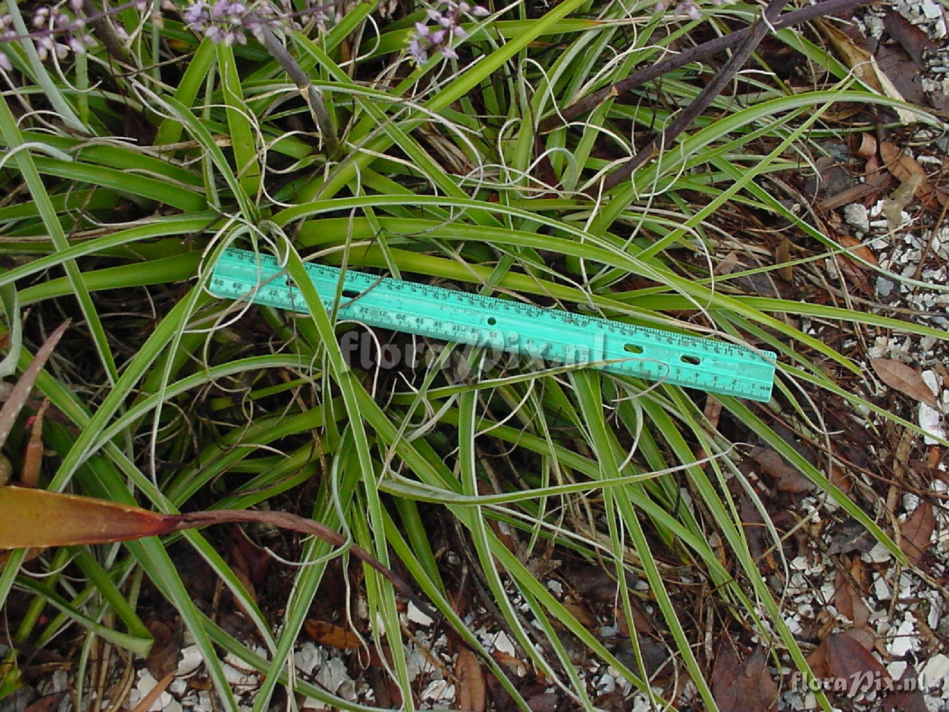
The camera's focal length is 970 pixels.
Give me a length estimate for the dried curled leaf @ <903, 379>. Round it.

5 cm

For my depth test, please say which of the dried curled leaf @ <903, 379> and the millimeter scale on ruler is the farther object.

the dried curled leaf

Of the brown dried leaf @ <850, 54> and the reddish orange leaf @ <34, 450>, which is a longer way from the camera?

the brown dried leaf

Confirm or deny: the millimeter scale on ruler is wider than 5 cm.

no

